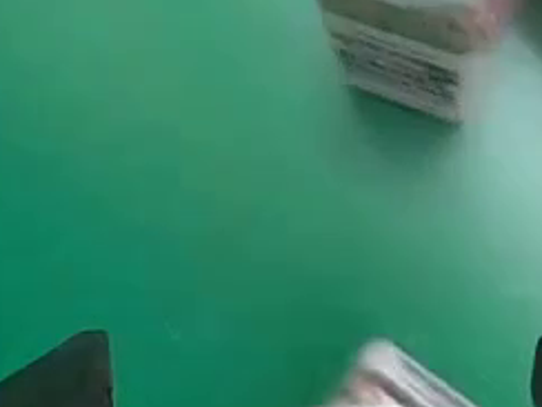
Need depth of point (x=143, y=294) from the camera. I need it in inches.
9.9
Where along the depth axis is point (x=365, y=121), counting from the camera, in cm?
24.0
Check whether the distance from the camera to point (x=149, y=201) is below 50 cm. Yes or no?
Yes.
